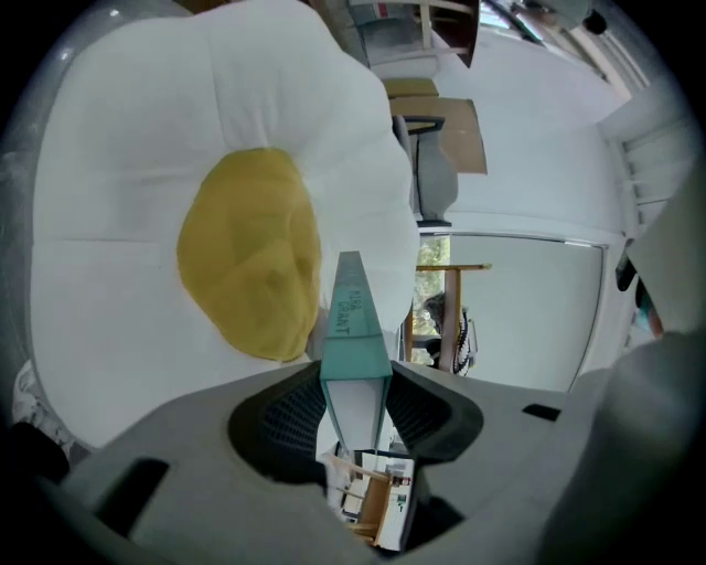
Input: Need depth of the point at 397,202 from the camera.
Output: About 48.1 cm
Input: Find the distance between the point at 218,246 and the camera.
Output: About 15.2 cm
Input: The point at 242,201 — depth?
Output: About 16.3 cm
Input: How far is it from the point at 218,246 over to the point at 499,201?
Output: About 136.3 cm
Input: The point at 373,206 and the point at 472,302: distance?
Output: About 114.9 cm
Input: Using depth, how far is the point at 242,201 from the point at 289,163?
Output: About 13.1 cm
Input: distance from camera to the point at 373,206?
Output: About 45.3 cm
